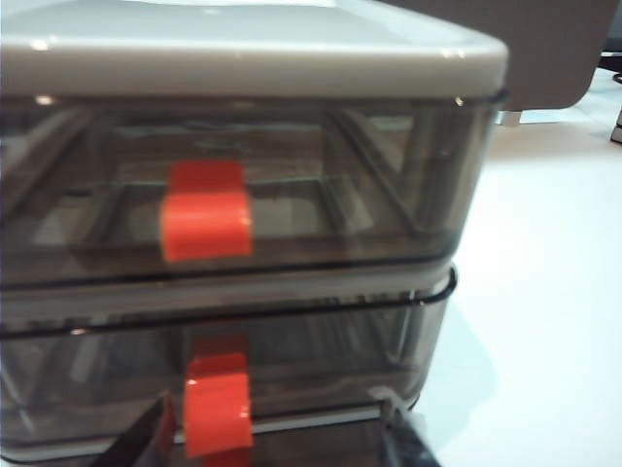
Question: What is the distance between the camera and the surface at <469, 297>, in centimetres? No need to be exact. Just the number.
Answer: 28

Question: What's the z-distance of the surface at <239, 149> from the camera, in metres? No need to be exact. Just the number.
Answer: 0.10

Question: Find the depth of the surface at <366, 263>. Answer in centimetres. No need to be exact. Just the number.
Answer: 12

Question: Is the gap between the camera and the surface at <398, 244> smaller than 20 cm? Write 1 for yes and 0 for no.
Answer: 1

